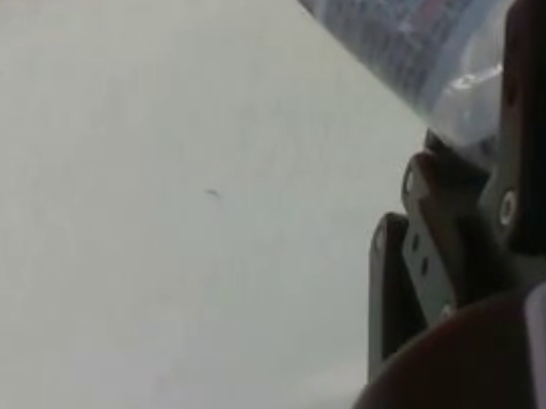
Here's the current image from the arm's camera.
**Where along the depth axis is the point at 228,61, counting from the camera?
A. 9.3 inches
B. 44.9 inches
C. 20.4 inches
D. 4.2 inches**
C

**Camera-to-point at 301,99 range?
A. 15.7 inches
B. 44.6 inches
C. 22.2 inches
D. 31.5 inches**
C

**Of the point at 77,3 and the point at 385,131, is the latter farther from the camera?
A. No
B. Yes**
B

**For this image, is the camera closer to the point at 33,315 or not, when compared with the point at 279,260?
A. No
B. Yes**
B

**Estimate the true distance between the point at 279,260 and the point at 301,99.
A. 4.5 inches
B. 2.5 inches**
A

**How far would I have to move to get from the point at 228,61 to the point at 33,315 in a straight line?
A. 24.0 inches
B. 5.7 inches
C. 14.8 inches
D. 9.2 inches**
B

